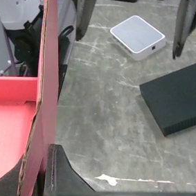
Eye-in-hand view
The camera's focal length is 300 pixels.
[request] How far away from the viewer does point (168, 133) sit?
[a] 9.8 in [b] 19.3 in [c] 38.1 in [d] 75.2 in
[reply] b
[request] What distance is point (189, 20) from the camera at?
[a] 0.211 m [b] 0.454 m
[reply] a
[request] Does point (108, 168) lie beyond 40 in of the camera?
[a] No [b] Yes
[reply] a
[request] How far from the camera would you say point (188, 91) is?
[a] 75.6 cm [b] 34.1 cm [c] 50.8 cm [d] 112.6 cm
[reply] c
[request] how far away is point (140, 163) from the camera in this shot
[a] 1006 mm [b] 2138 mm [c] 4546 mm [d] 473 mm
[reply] d
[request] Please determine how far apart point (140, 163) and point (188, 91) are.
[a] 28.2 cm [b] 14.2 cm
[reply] b
